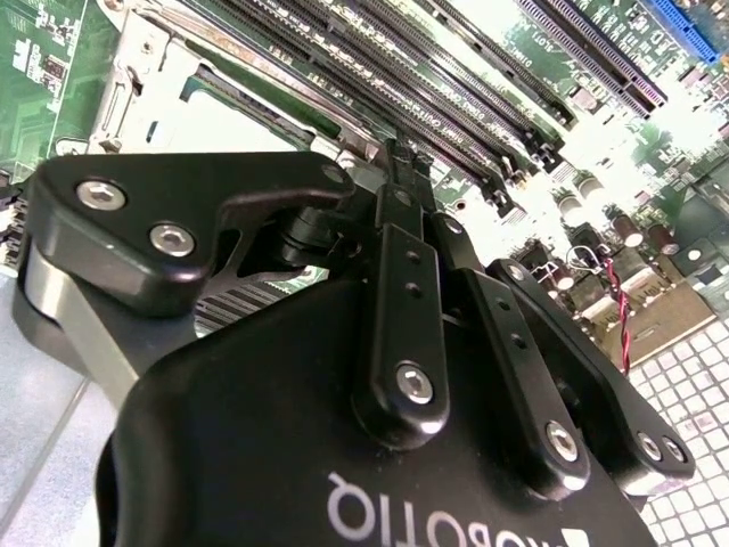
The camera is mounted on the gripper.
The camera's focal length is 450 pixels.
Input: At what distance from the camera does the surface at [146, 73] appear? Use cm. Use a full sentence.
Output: The surface at [146, 73] is at a depth of 13.2 cm.
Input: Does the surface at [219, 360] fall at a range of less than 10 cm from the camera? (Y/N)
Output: Y
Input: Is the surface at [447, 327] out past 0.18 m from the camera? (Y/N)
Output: N
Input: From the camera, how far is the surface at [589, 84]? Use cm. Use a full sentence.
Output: The distance between the lens and the surface at [589, 84] is 13.9 cm.
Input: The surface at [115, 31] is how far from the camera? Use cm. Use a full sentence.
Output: The surface at [115, 31] sits 13.1 cm from the camera.
